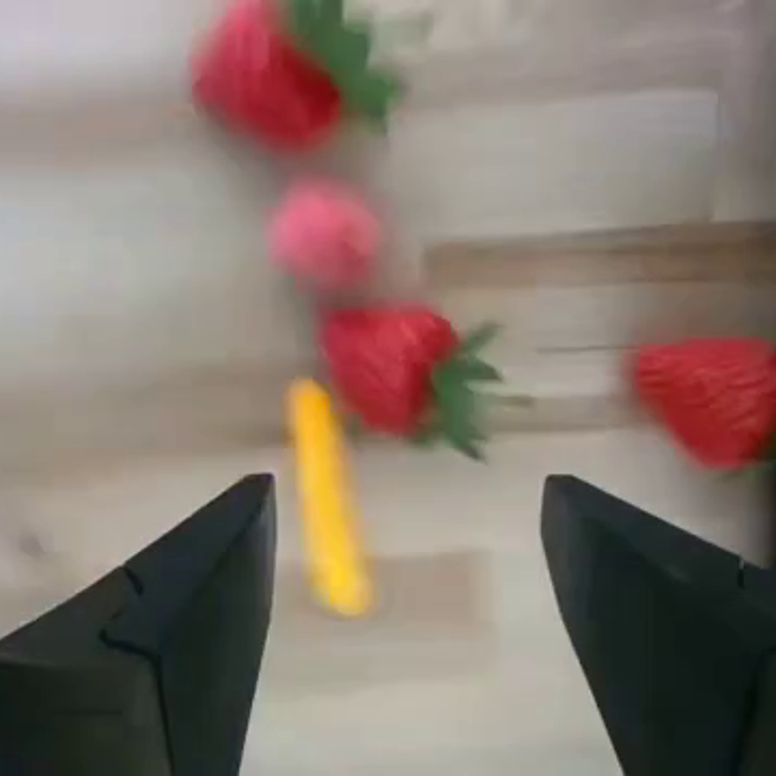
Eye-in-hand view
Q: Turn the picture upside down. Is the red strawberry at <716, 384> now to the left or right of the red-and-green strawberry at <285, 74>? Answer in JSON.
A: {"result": "left"}
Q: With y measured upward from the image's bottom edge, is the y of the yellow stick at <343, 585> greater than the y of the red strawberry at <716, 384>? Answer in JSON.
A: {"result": "no"}
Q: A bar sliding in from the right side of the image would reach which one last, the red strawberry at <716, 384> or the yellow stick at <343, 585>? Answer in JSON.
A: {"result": "the yellow stick"}
